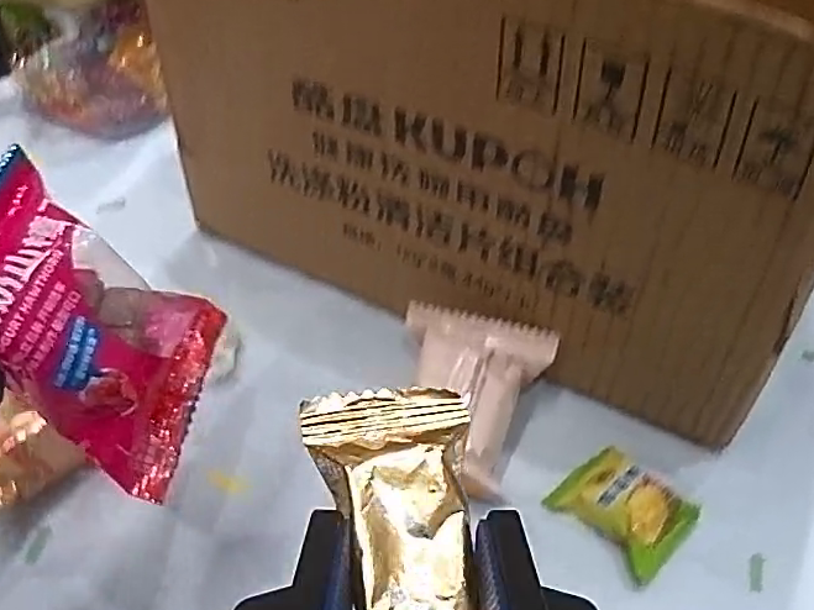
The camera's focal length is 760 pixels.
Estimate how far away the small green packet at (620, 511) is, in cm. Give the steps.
Real size ≈ 2.5 cm
Opposite edges: (600, 536), (653, 473)
Size in pixels = √((653 − 600)² + (536 − 473)²) = 82 px
Depth = focal length × real size ÷ size in pixels = 760 × 2.5 ÷ 82 = 23.2 cm
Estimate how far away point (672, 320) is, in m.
0.213
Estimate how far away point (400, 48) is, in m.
0.197
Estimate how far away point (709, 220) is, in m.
0.183
